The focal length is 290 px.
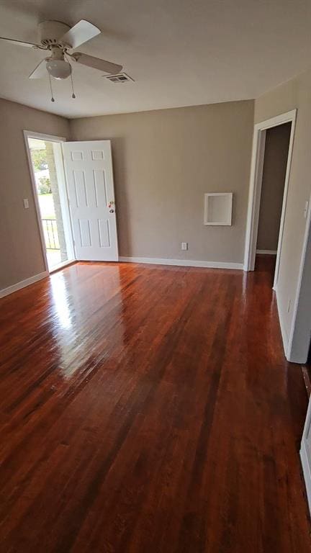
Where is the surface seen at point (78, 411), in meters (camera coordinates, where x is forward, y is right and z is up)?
(1.99, -0.53, -0.92)

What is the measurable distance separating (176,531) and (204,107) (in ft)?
15.8

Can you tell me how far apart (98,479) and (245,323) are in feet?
6.75

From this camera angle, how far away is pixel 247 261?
186 inches

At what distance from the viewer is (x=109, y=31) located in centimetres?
205

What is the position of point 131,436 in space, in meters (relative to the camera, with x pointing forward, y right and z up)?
(1.79, -0.15, -0.98)

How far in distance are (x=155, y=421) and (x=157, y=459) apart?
272mm

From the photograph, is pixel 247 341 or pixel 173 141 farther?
pixel 173 141

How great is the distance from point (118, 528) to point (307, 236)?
2.08 meters

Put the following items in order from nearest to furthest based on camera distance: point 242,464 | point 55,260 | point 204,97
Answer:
point 242,464 → point 204,97 → point 55,260

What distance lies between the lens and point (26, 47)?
2217 millimetres

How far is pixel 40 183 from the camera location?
29.7ft

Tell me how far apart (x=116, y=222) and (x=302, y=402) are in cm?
419

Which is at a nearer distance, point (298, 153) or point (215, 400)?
point (215, 400)

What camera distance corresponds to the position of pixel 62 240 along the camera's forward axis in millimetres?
5793

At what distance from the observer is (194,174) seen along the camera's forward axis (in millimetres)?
4691

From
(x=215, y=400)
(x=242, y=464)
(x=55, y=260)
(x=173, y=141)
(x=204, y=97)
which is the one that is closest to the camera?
(x=242, y=464)

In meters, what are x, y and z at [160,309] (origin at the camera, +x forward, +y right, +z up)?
(3.46, 0.06, -0.40)

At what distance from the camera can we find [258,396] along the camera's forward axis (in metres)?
2.07

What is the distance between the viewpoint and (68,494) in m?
1.47

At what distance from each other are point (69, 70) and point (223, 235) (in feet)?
10.8

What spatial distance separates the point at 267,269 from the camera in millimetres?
4883

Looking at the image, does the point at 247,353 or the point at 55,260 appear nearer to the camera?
the point at 247,353
